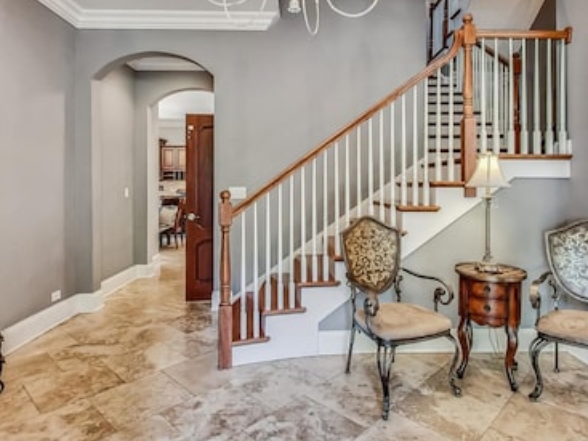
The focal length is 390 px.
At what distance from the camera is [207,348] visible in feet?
10.9

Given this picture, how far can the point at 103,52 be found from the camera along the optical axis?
3883 millimetres

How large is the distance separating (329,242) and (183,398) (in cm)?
157

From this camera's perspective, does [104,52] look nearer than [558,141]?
No

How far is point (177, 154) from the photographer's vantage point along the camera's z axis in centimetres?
1072

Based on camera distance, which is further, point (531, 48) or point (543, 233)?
point (531, 48)

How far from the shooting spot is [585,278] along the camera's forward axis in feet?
8.63

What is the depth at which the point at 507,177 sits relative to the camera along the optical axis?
2.96m

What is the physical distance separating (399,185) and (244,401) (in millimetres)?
2130

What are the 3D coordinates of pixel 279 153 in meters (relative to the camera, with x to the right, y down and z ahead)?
(-0.15, -0.74, 4.04)

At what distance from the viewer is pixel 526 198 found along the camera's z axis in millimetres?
2994

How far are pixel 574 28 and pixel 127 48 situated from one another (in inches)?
160

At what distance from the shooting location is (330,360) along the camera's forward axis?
3063mm

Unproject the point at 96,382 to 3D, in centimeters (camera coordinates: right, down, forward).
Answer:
(-135, 109, 282)

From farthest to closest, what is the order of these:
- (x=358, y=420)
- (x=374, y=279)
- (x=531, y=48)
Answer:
(x=531, y=48), (x=374, y=279), (x=358, y=420)

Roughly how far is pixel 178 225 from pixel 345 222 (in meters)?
5.43

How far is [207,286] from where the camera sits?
450cm

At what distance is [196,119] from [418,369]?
3.42 meters

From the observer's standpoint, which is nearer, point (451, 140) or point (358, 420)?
point (358, 420)

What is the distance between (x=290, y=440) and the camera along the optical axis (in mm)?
2161

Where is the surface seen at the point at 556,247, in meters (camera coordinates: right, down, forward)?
(1.88, 0.18, 2.72)

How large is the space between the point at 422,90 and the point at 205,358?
3.20m

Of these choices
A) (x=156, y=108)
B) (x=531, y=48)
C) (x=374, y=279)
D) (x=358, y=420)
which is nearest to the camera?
(x=358, y=420)
